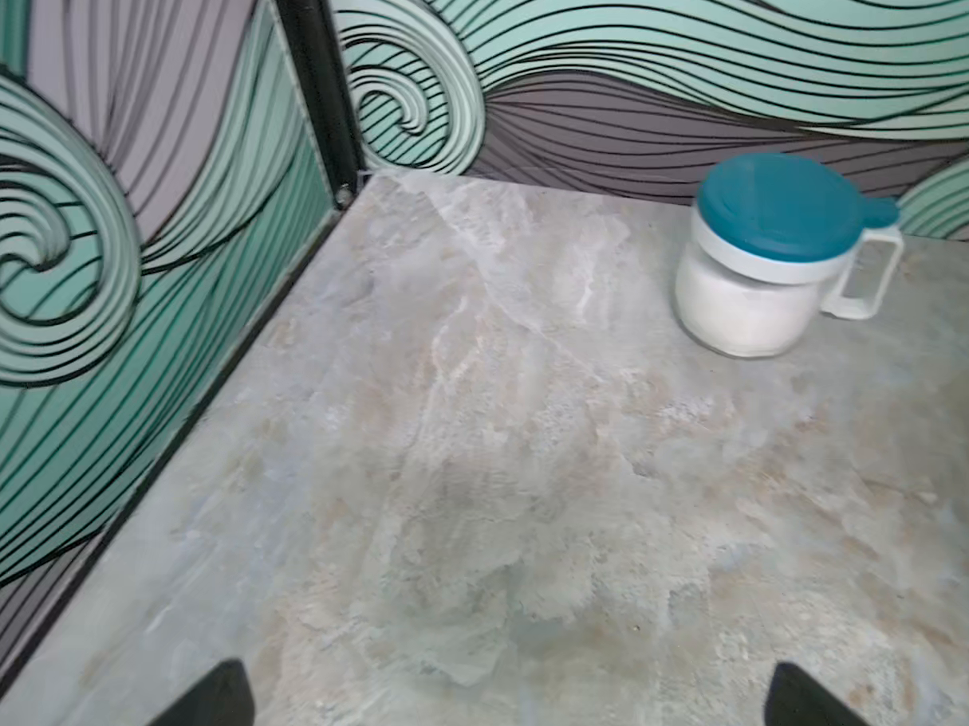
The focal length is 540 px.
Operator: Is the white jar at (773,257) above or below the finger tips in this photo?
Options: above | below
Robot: above
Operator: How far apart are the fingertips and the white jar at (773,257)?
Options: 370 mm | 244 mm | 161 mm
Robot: 244 mm
